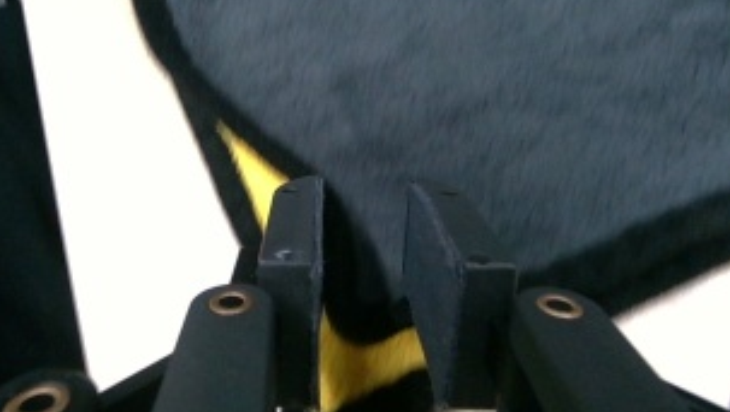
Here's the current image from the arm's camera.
Q: Quick sanity check: the pale table at x=102, y=191 more than 10 inches out from the camera? True or false?
A: false
Q: Depth comparison between the point at x=422, y=184 and the point at x=68, y=99: which is farther?
A: the point at x=68, y=99
Q: Can you tell how far the dark fleece cloth at x=526, y=46 is from the camera in inches?
A: around 5.9 inches
Q: How far do you reckon the point at x=114, y=365 is from the pale table at x=102, y=191 in inches?
A: around 1.9 inches
